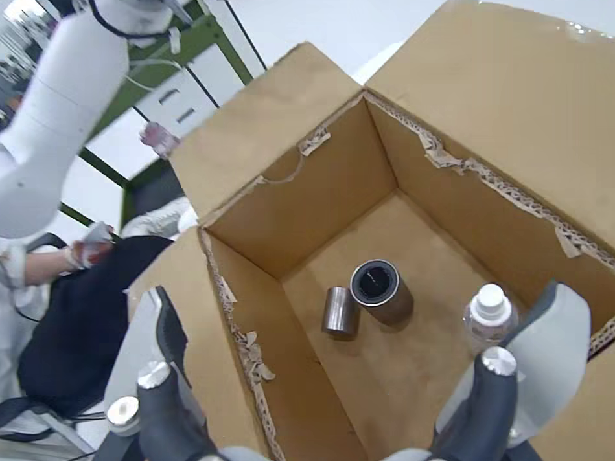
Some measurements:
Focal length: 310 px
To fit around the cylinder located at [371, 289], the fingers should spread 0.047 metres.
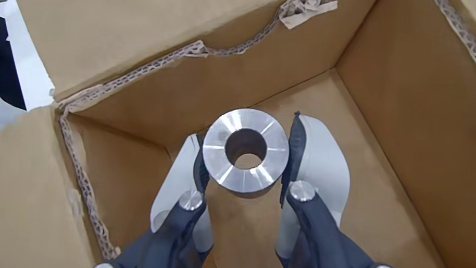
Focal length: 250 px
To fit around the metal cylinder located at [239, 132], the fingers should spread 0.038 metres.
